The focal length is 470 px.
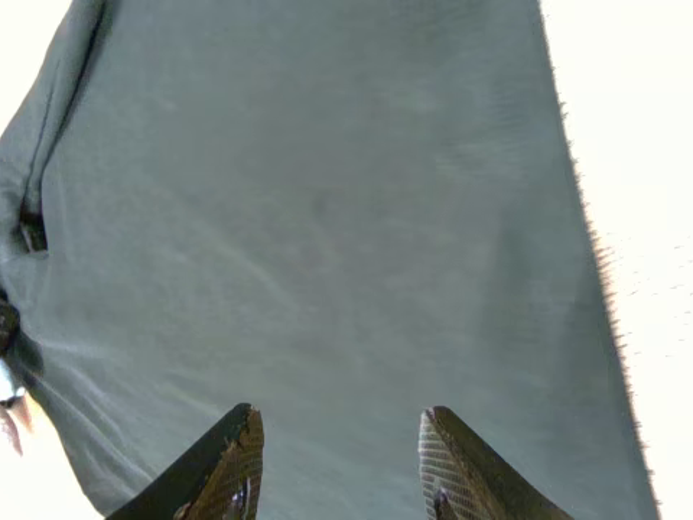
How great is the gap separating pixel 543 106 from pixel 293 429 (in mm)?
221

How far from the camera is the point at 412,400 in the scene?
0.699ft

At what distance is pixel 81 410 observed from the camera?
1.601 feet

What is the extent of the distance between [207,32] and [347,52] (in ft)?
0.253

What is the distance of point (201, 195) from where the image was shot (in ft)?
0.826

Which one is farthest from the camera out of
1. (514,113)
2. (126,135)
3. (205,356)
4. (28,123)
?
(28,123)

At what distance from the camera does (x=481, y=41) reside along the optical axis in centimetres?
14.3

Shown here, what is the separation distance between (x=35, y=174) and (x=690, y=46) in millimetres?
425

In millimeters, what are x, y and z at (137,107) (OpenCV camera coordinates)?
(-116, -85, 258)

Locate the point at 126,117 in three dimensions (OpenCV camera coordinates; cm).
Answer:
(-12.8, -8.3, 26.8)

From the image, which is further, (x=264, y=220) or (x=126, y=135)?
(x=126, y=135)

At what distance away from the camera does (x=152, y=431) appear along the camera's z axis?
1.308ft

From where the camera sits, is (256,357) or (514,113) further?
(256,357)

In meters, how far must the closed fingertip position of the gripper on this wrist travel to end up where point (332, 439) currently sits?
0.177

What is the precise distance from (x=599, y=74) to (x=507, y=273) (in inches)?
2.67

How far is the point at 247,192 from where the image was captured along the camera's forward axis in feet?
0.752

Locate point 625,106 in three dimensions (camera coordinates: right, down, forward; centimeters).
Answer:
(7.6, -4.2, 12.8)

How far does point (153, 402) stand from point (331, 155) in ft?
0.945

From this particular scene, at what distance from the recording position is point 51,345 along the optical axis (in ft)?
1.574

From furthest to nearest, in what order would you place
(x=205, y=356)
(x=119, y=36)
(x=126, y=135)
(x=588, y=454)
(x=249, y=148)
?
(x=205, y=356) → (x=126, y=135) → (x=119, y=36) → (x=249, y=148) → (x=588, y=454)

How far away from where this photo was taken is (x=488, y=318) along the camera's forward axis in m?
0.175

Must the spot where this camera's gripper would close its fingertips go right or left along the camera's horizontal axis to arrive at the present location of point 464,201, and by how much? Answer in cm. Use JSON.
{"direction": "right", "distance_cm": 4.3}

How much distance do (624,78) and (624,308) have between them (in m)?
0.068

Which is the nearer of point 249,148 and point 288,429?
point 249,148

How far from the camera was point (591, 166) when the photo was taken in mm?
138

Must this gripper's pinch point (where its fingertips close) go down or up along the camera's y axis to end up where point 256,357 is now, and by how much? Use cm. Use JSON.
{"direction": "down", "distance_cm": 2.3}

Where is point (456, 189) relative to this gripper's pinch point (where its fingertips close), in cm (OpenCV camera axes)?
(4.0, -5.9, 7.0)
